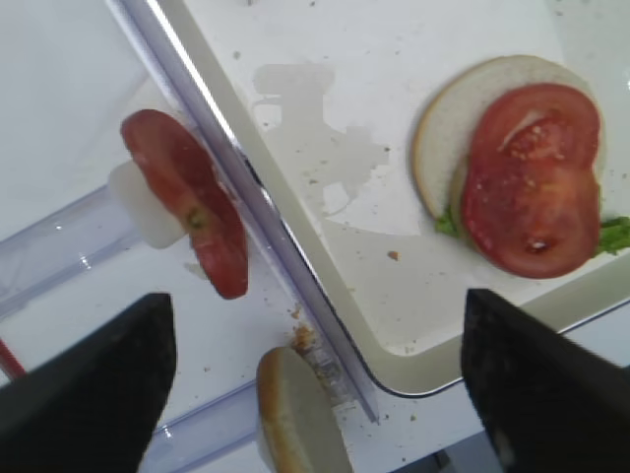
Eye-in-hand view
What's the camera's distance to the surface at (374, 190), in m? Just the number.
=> 0.258
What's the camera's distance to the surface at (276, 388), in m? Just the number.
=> 0.215
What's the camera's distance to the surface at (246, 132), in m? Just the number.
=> 0.247
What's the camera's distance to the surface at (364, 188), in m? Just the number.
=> 0.258
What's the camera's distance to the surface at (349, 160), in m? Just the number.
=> 0.253
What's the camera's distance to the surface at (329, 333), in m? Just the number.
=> 0.267
